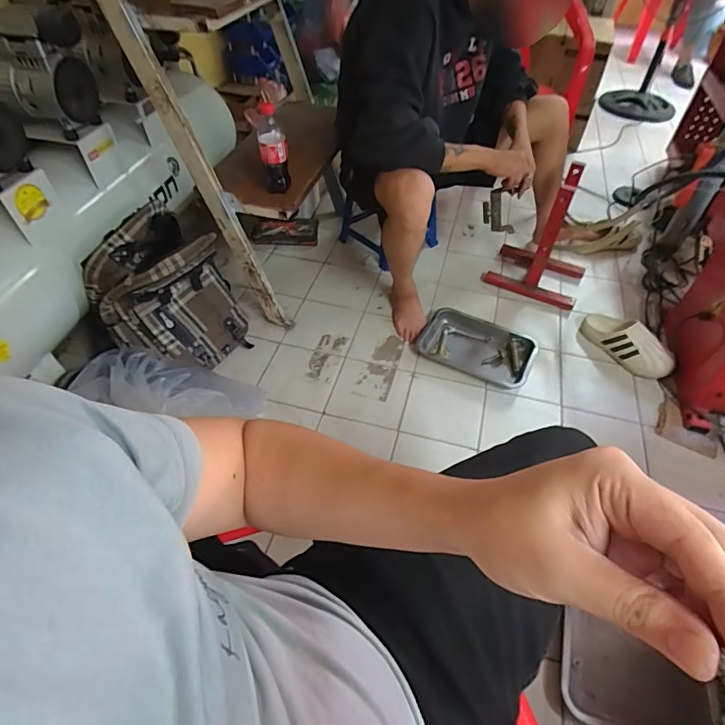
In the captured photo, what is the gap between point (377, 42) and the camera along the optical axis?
92.0cm

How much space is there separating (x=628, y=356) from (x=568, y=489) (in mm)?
1229

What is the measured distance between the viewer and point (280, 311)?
4.308 feet

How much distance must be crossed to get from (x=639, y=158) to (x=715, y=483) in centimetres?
160.9

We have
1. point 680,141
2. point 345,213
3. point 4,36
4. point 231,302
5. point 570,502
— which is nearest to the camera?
point 570,502

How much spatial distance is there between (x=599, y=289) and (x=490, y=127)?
0.610 meters

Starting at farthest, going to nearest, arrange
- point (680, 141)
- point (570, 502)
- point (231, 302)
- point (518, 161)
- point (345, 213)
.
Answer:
point (680, 141), point (345, 213), point (231, 302), point (518, 161), point (570, 502)

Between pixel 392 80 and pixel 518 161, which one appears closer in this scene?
pixel 392 80

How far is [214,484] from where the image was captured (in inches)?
12.76

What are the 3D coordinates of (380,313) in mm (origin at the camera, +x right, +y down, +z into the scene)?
(55, -148, 1401)

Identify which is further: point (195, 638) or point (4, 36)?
point (4, 36)

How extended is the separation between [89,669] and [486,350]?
121.9 centimetres

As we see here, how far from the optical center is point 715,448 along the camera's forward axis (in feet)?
3.630

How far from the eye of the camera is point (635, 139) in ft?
6.830

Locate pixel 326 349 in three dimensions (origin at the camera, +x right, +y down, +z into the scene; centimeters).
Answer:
(-10.1, -3.7, 129.8)

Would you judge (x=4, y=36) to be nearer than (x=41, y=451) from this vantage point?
No

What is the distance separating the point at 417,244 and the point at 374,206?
0.270m

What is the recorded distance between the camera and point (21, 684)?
16.3 centimetres

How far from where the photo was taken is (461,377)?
125.4 centimetres

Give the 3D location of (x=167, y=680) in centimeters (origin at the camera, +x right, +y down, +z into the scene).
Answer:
(-8.0, 13.0, 19.5)

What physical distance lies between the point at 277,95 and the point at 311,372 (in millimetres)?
1083

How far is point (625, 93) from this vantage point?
7.393 feet

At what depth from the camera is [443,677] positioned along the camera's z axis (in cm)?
39.5
